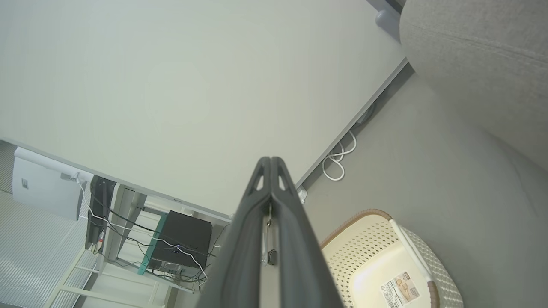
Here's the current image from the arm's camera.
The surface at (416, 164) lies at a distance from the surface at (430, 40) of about 15.2 inches.
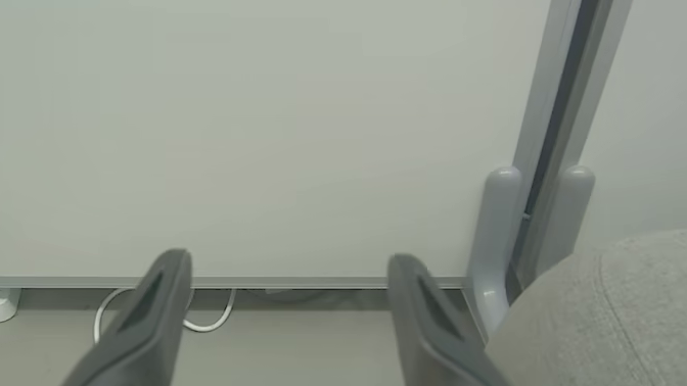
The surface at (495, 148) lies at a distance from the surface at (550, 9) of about 5.7 inches.
